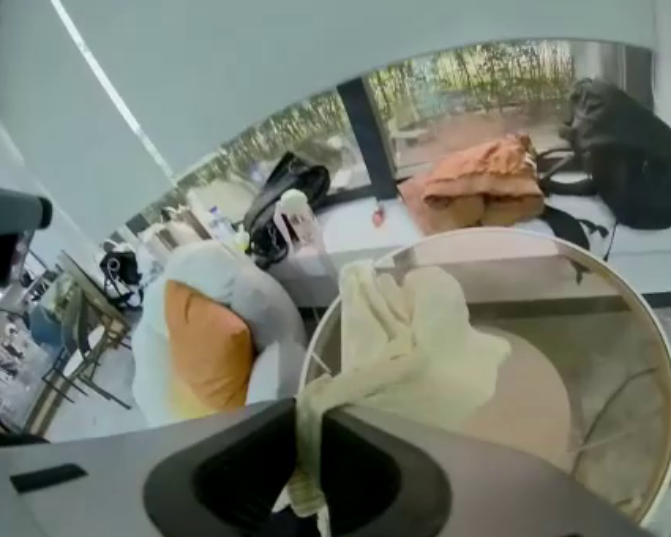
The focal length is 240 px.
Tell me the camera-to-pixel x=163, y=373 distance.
0.845 m.
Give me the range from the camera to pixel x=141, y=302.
1.464 m.
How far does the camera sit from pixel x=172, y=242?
1.016 m.
